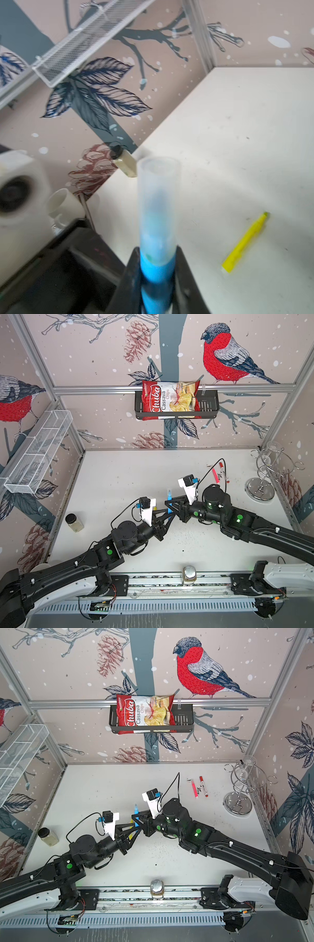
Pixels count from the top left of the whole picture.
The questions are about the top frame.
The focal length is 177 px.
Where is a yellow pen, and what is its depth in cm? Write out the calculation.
Location: (246, 242)
Endpoints: (225, 270), (267, 212)
Size in pixels = sqrt((267 - 225)**2 + (270 - 212)**2) = 72 px
Physical size ~ 11.8 cm
Depth = focal length * physical size / size in pixels = 177 * 11.8 / 72 = 29.0 cm
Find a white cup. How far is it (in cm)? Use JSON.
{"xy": [62, 207], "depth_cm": 49.6}
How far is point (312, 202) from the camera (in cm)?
29.5
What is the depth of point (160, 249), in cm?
6.7
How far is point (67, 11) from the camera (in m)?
0.482
